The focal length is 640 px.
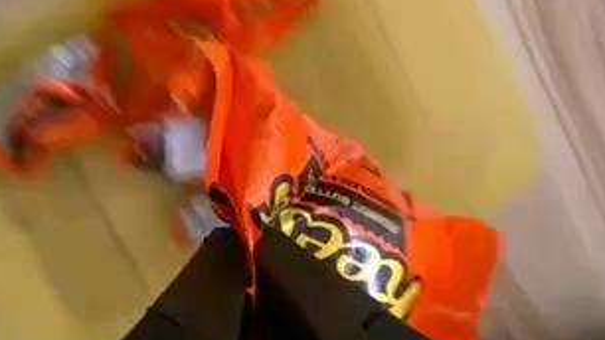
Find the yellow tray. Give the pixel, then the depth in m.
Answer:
[437,24], 0.277 m

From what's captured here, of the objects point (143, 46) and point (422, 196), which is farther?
point (422, 196)

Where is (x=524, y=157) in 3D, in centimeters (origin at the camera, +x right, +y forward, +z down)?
(9.3, 29.4, -0.6)

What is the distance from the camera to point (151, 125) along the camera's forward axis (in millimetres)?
226

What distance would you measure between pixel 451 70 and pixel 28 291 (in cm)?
19.8

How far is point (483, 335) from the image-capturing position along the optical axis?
0.300 meters

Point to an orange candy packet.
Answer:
[350, 234]

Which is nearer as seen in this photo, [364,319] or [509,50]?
[364,319]

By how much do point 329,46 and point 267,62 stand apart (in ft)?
0.087

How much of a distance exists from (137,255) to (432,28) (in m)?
0.154

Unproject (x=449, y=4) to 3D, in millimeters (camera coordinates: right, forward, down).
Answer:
(60, 277, -69)

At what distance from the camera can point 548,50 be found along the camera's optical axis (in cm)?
29.1

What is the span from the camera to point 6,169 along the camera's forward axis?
231 millimetres

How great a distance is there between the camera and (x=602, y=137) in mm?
302

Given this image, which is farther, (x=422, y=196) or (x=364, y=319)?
(x=422, y=196)

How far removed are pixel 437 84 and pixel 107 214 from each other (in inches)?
5.80

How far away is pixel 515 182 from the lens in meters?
0.294

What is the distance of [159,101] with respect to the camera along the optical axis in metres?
0.223

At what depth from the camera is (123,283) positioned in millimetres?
257
